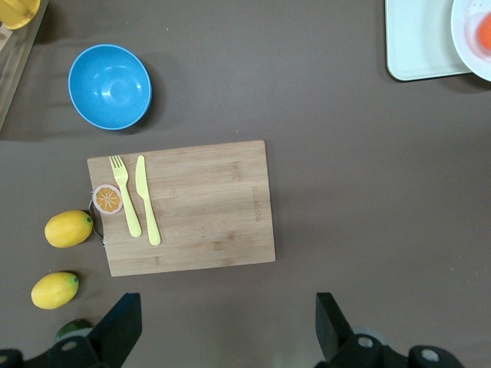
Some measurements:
**Question:** If only a small saucer is free to put one down on, which would fit on it less easily, the orange at [106, 197] or the cutting board at [210, 189]?
A) the cutting board
B) the orange
**Answer:** A

**Question:** Which side of the image is free of the orange at [106, 197], left or right?
A) left
B) right
**Answer:** B

**Question:** If the cutting board at [210, 189] were set centered on the orange at [106, 197], would some of the orange at [106, 197] still show around it when seen from above?
A) yes
B) no
**Answer:** B

